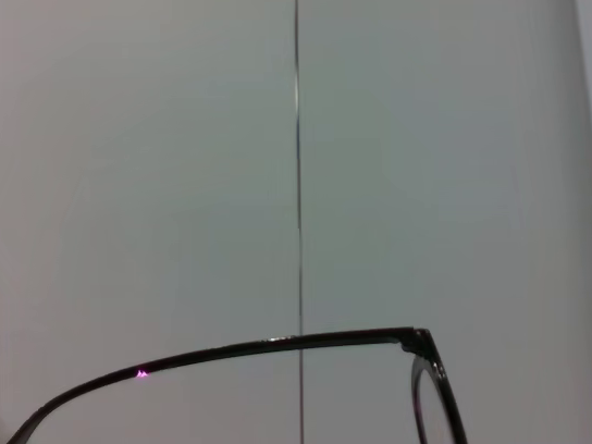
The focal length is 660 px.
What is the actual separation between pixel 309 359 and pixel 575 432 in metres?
0.296

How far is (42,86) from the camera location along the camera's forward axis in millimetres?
720

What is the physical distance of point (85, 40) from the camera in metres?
0.730

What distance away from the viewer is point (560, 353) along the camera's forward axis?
2.361 ft

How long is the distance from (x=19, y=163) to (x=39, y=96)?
0.077 meters

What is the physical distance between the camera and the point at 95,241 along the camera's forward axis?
0.703 m

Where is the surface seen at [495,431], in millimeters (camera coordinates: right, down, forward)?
(213, 224, 709)

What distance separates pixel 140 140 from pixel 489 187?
0.388 metres

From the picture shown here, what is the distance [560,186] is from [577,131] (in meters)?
0.067

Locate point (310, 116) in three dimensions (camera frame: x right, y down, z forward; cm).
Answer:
(1.6, -11.7, 73.2)

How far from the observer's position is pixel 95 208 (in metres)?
0.707

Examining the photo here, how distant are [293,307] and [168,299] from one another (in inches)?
5.24

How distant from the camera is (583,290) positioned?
0.727 meters

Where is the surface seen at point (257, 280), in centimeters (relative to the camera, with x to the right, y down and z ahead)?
(-4.2, 6.3, 71.3)

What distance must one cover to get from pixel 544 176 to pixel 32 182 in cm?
55.9

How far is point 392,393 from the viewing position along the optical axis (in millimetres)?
702

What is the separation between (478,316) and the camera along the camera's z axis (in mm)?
720

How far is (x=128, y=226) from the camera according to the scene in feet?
2.322
